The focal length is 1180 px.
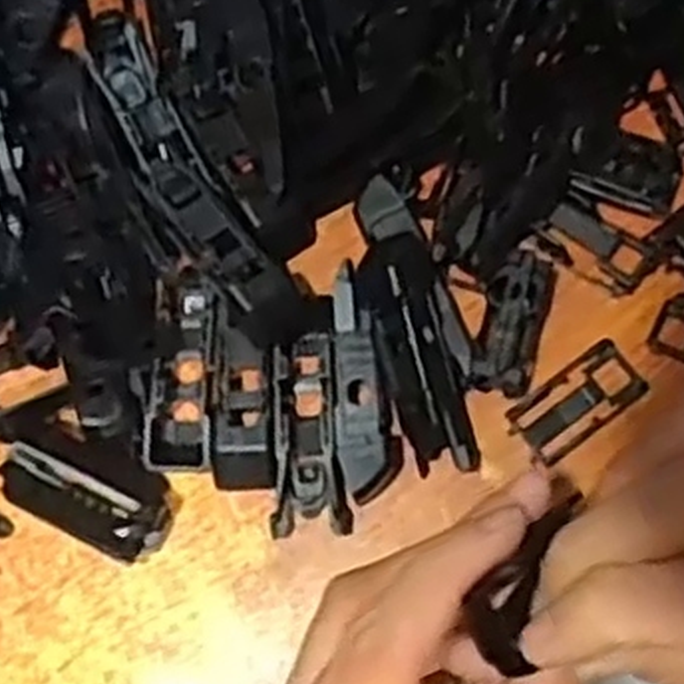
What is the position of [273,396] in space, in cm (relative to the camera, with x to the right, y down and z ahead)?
(-2.0, 1.6, 34.0)

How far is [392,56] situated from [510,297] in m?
0.078

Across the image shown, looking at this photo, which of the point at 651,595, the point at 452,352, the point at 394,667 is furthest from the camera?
the point at 452,352

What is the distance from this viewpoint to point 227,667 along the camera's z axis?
0.336 m

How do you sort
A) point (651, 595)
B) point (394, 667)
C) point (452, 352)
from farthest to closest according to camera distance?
point (452, 352)
point (394, 667)
point (651, 595)

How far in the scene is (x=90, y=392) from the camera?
33.0 centimetres

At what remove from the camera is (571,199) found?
1.145 feet

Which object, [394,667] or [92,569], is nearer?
[394,667]

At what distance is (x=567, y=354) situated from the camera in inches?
13.68

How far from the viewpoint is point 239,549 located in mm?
343

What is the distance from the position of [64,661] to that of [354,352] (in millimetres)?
119

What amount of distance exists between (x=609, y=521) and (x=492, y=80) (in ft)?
0.529

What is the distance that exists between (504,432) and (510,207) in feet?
0.219

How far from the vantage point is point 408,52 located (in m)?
0.343

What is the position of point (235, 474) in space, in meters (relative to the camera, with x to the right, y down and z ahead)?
(-0.030, 0.037, 0.335)

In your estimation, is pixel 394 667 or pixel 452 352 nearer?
pixel 394 667

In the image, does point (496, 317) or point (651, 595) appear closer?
point (651, 595)

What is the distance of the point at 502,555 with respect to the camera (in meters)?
0.242

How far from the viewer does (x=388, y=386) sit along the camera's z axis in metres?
0.334

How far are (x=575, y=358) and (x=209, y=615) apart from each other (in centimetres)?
12.9

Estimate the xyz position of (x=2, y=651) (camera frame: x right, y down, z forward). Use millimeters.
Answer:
(-95, 87, 340)

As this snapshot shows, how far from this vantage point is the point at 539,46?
33.5 cm

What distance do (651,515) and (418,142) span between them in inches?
5.90
